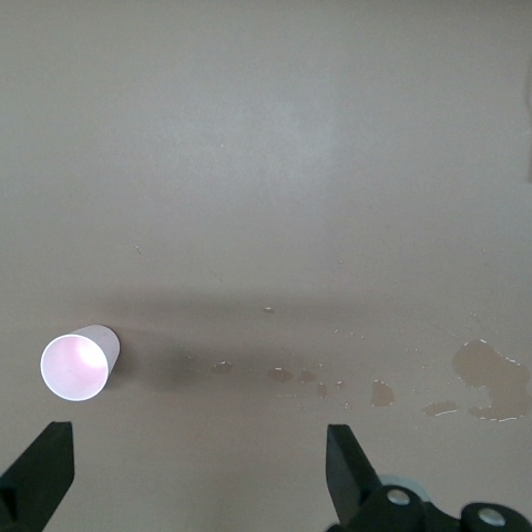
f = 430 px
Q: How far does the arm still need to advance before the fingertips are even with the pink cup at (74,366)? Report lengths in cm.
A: 35.7 centimetres.
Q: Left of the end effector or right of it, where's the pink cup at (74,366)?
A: Looks like left.
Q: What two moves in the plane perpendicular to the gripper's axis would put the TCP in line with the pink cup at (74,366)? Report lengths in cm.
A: You'd move 18.1 centimetres left and 8.7 centimetres down.
